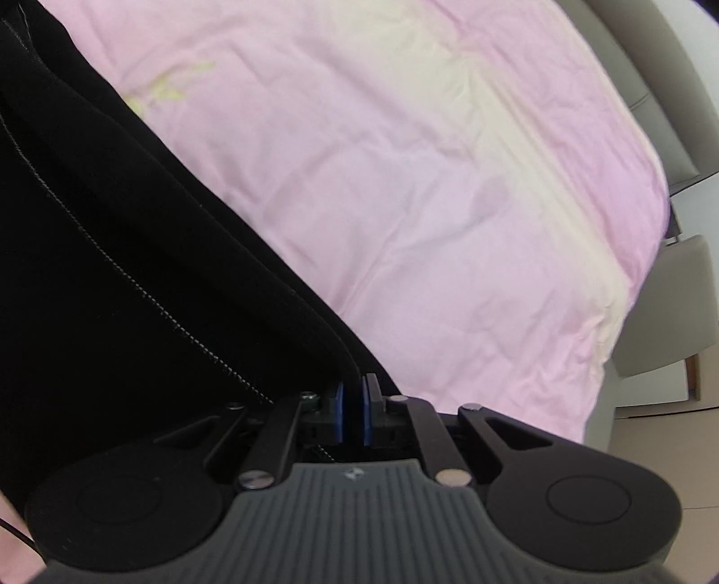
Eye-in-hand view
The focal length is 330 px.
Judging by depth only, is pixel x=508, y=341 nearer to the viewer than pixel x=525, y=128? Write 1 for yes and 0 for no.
1
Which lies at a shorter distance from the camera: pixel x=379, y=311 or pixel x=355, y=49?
pixel x=379, y=311
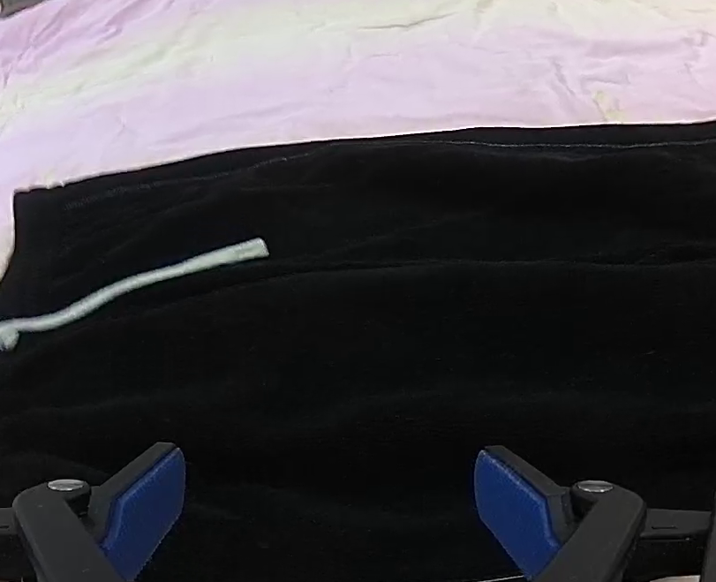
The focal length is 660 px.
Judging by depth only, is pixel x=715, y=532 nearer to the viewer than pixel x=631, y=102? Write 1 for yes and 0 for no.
1
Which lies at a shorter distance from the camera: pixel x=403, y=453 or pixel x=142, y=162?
pixel x=403, y=453
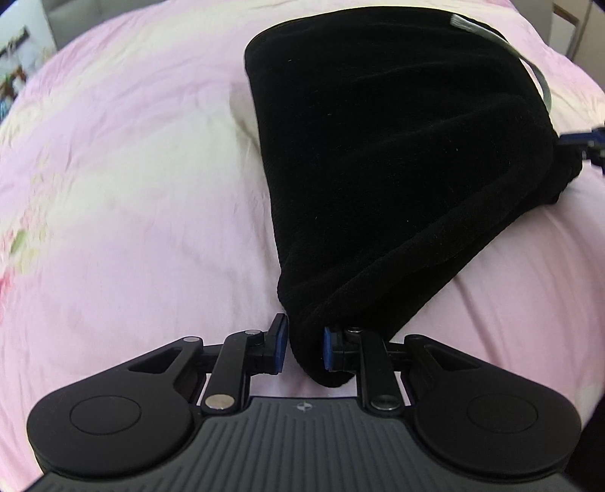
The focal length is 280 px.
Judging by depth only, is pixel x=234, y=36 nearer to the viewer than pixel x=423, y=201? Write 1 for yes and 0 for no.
0
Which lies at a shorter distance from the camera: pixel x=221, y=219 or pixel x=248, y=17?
pixel x=221, y=219
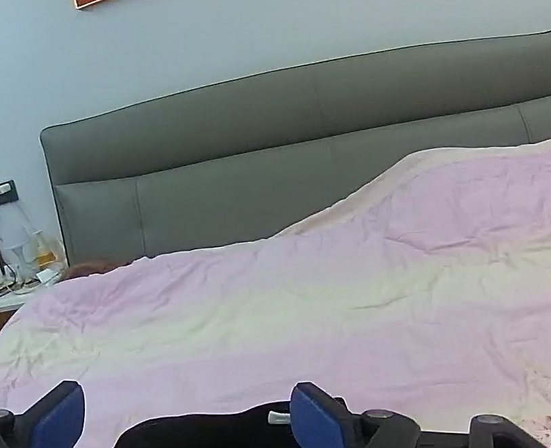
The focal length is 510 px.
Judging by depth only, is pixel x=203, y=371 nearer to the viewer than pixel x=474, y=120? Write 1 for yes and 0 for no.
1
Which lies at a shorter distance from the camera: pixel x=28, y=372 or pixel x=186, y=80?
pixel x=28, y=372
